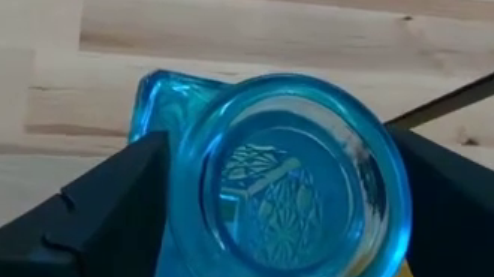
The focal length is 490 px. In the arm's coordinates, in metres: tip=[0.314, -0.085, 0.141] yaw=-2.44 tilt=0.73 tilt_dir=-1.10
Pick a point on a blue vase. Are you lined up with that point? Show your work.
Blue vase: pixel (289, 229)
Going straight down, the gripper lands at: (278, 150)
Offset right in the image ≈ -0.001 m
Offset up in the image ≈ -0.017 m
Image right, in the arm's axes = (cos(yaw), sin(yaw)) = (cos(-2.44), sin(-2.44)) = (-0.764, -0.645)
Image up, in the arm's axes = (-sin(yaw), cos(yaw)) = (0.645, -0.764)
Move = offset right × image right + offset up × image up = -0.001 × (-0.764, -0.645) + (-0.017) × (0.645, -0.764) = (-0.010, 0.014) m
Target = tip + move = (0.314, -0.085) + (-0.010, 0.014) = (0.304, -0.071) m
Distance to move = √((-0.010)² + 0.014²) = 0.017 m
Lined up (within 0.02 m)? 0.017 < 0.02, so yes
